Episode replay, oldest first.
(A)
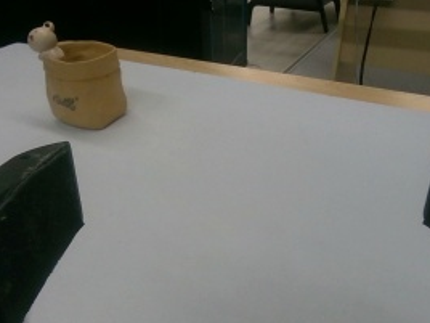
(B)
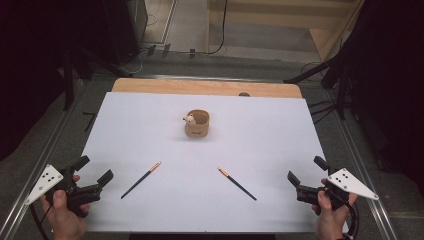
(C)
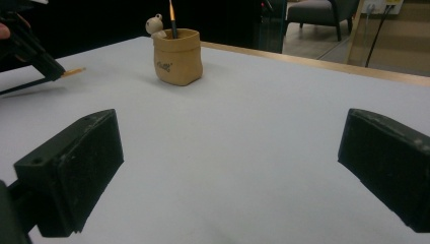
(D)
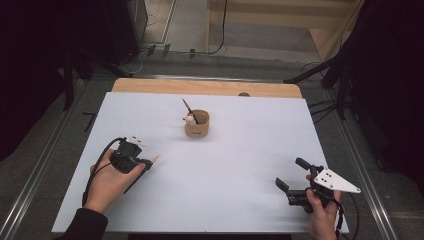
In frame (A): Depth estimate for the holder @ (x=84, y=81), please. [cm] Its depth is about 35.0 cm.
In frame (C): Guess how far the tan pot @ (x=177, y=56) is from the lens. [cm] I'd estimate 34.3 cm.
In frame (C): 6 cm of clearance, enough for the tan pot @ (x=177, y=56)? No.
